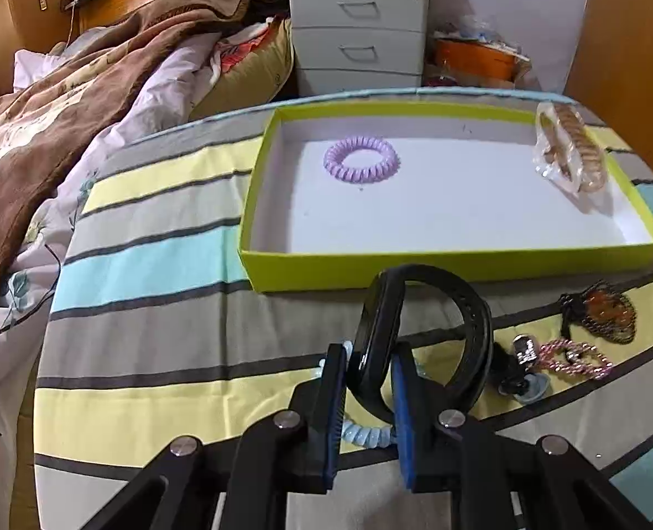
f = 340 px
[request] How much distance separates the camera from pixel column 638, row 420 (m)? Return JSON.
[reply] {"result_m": 0.114}
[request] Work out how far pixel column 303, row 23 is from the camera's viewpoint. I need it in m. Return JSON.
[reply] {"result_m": 0.790}
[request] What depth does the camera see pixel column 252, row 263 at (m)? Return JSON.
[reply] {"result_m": 0.165}
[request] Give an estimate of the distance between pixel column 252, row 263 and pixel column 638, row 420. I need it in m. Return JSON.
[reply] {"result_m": 0.232}
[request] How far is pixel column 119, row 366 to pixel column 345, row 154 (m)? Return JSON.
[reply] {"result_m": 0.214}
